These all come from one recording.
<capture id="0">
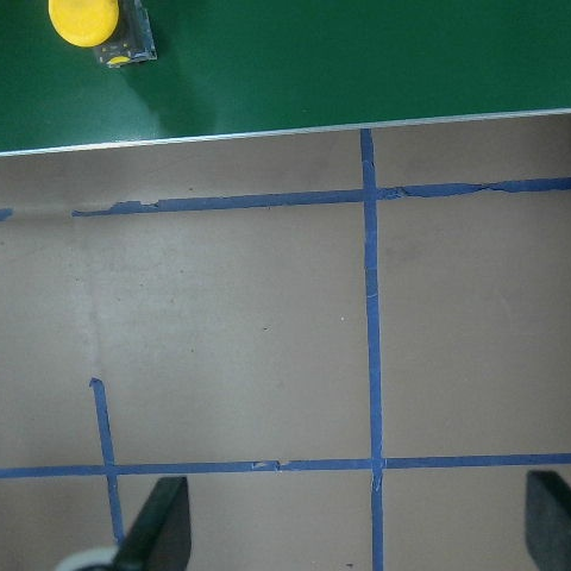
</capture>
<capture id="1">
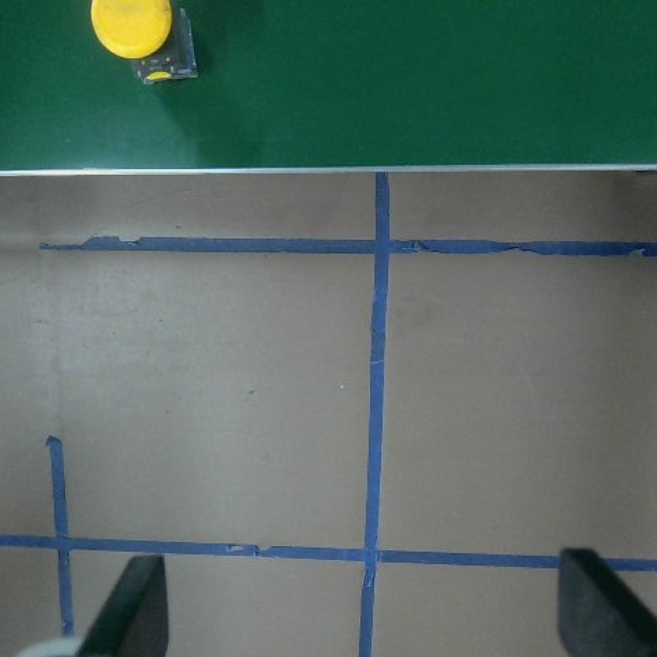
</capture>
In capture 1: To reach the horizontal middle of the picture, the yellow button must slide right.
